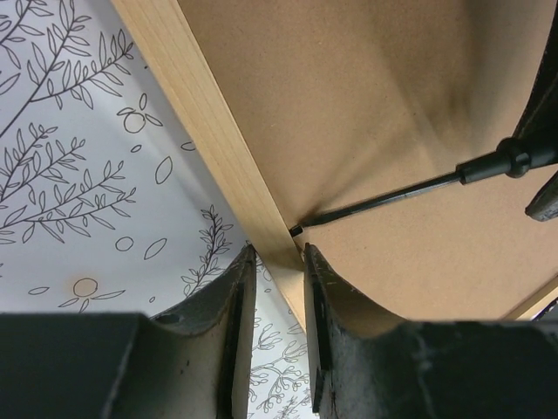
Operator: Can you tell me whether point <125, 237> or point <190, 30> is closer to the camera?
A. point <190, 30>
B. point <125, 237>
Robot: A. point <190, 30>
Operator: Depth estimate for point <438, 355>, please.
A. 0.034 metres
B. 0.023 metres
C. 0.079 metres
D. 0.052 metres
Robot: A. 0.034 metres
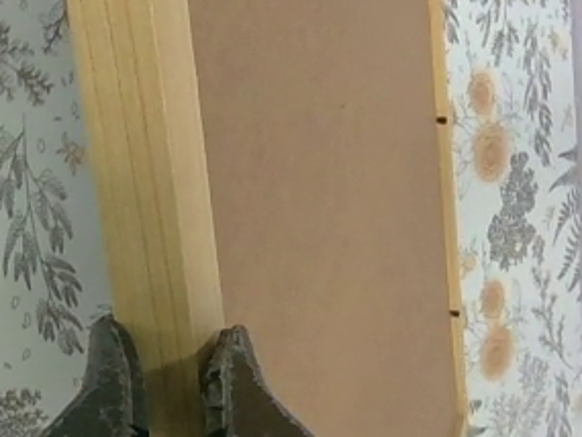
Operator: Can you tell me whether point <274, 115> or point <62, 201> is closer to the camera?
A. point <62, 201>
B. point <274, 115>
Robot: B. point <274, 115>
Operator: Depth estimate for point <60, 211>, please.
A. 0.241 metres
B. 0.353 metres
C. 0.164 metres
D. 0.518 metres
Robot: B. 0.353 metres
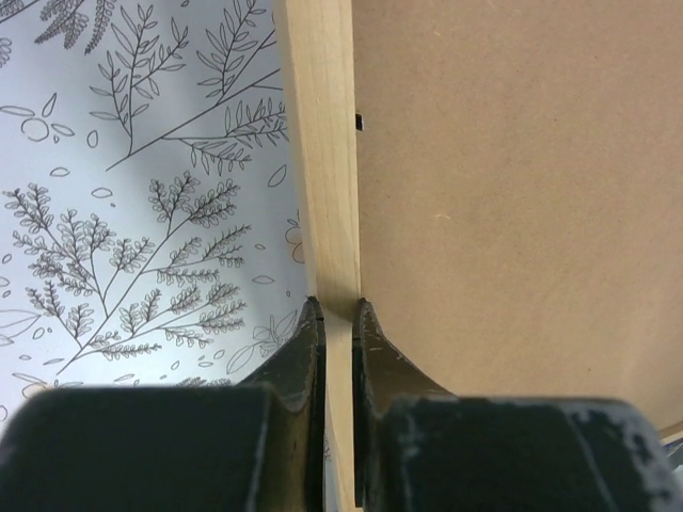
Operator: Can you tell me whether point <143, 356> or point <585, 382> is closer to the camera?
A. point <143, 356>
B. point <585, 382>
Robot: A. point <143, 356>
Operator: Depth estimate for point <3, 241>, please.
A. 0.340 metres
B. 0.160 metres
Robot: B. 0.160 metres
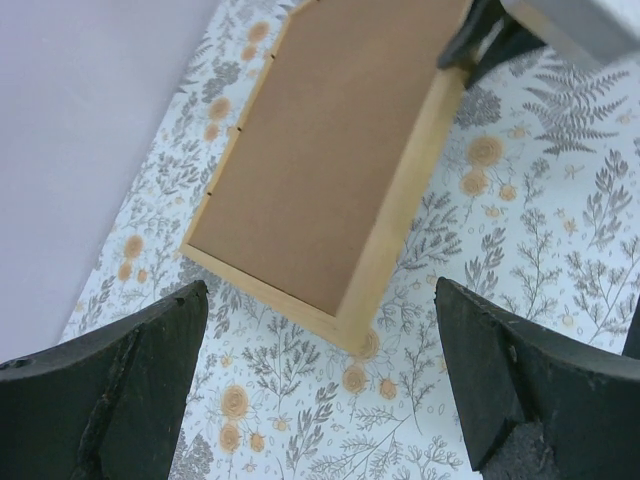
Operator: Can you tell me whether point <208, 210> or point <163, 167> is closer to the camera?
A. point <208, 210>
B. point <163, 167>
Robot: A. point <208, 210>
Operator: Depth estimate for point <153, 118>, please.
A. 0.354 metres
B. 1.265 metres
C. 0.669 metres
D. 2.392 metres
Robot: C. 0.669 metres
